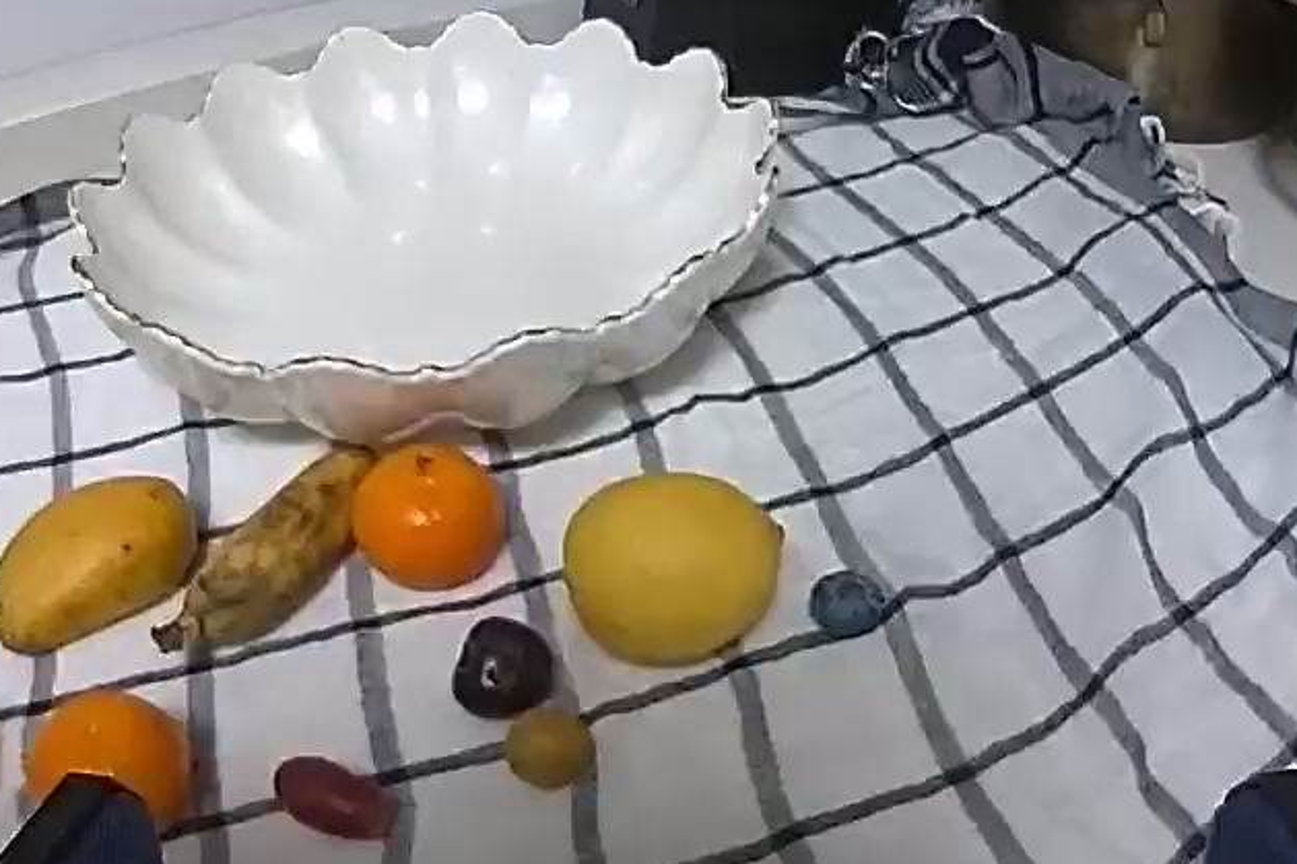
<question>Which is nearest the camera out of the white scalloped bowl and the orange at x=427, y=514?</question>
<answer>The orange.</answer>
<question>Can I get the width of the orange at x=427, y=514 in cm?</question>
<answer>4.7 centimetres.</answer>
